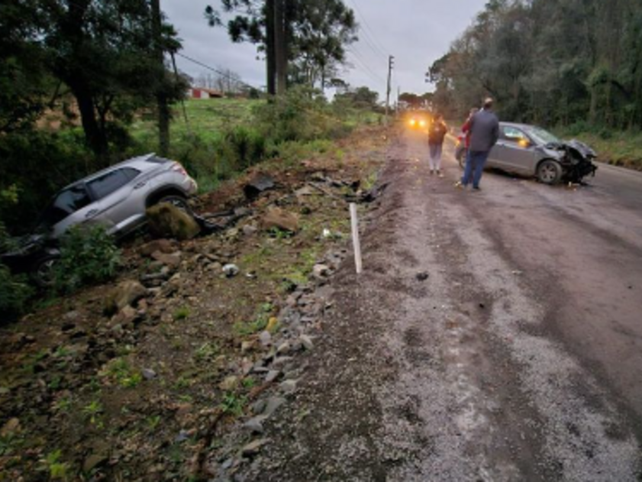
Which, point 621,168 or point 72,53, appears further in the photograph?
point 621,168

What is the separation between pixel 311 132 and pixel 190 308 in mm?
17306

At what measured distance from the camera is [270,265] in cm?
598

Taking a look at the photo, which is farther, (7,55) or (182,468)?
(7,55)

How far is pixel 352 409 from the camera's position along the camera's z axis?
2.73 m

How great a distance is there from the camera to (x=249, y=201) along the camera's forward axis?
10585 millimetres

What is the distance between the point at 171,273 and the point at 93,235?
6.72ft

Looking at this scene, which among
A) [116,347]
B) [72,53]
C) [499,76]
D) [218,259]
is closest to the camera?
[116,347]

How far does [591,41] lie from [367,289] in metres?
34.2

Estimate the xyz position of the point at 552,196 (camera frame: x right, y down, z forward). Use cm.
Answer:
(569, -109, 877)

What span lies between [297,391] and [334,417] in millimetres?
449

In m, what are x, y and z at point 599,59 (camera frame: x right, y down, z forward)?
(19.33, -12.55, 24.53)

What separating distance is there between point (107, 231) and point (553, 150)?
11554 mm

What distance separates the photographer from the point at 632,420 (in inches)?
96.5

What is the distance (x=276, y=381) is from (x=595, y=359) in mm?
2752

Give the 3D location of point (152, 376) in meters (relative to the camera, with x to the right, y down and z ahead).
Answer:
(-1.73, 1.39, 3.92)

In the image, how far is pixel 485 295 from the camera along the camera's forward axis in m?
4.14

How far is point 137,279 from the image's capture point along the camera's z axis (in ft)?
21.6

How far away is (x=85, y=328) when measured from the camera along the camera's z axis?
17.3ft

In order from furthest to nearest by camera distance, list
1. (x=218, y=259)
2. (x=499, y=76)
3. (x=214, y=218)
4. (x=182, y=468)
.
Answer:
(x=499, y=76) → (x=214, y=218) → (x=218, y=259) → (x=182, y=468)

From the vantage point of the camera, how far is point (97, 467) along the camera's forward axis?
2.90 meters

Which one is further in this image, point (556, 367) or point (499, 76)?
point (499, 76)

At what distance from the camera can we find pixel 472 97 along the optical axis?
46890 millimetres
